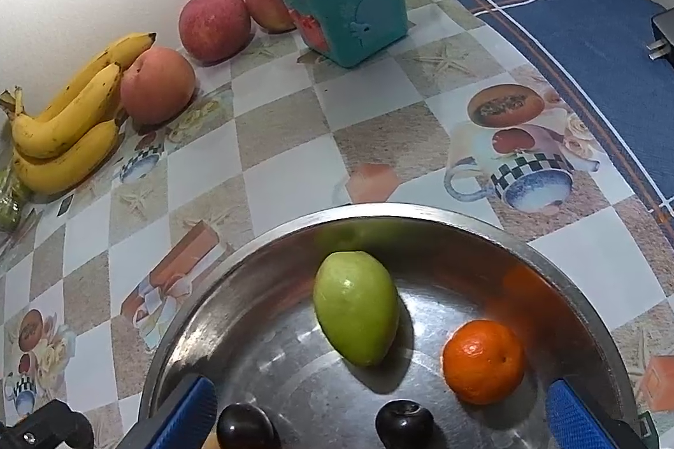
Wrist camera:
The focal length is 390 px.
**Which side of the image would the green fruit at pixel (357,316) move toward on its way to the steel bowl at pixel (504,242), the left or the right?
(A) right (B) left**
A

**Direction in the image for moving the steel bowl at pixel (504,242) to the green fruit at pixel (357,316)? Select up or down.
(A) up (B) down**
B

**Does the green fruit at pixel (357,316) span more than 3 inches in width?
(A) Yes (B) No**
B

